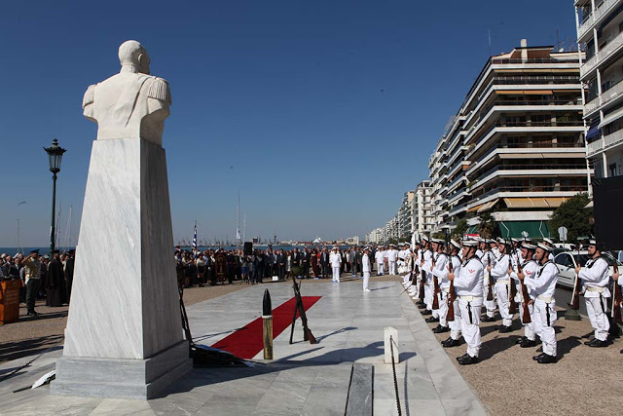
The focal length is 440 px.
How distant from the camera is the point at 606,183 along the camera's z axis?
10.7 metres

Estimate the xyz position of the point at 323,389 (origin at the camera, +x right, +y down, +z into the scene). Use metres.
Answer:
(0.14, 2.11, 5.17)

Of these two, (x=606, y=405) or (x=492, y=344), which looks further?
(x=492, y=344)

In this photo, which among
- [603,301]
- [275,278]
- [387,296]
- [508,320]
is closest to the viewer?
[603,301]

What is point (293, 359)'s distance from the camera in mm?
7504

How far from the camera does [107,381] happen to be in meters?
4.61

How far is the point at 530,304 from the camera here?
8258mm

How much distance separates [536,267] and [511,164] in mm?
51310

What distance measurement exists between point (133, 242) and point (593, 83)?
139ft

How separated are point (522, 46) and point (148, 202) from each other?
7203 centimetres

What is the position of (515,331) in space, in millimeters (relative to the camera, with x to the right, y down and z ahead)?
(4543, 2754, 9883)

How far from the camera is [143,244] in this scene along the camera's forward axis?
4895mm

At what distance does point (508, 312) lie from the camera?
988 cm

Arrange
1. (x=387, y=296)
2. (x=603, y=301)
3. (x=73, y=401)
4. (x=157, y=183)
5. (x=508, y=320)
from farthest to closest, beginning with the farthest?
(x=387, y=296), (x=508, y=320), (x=603, y=301), (x=157, y=183), (x=73, y=401)

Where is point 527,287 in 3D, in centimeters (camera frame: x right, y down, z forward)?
(405, 150, 833)

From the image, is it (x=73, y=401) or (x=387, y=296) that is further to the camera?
(x=387, y=296)

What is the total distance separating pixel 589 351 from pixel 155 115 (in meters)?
8.08

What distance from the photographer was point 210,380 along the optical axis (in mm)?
5230

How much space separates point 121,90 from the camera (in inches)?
201

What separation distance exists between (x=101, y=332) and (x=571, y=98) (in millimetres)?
61389

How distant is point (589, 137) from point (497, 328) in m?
34.4

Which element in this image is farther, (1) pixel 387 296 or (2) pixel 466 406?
(1) pixel 387 296

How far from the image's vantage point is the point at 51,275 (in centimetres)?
1552
